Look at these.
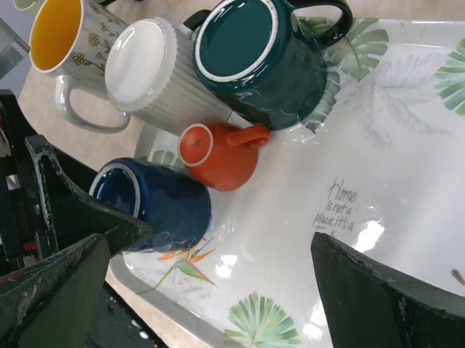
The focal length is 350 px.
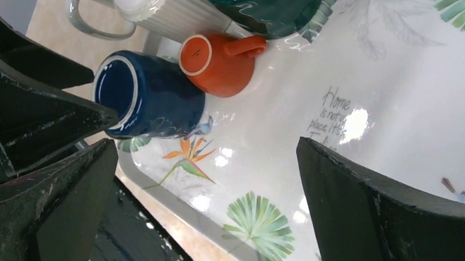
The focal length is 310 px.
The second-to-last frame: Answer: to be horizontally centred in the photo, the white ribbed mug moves right.
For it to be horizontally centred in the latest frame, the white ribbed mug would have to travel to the right.
